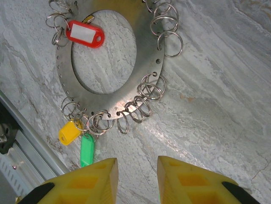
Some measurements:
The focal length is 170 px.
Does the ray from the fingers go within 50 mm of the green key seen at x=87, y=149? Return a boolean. false
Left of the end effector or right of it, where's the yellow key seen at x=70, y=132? left
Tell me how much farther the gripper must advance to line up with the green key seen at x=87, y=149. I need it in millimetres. 83 mm
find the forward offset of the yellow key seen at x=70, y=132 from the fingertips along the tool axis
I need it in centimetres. 10 cm
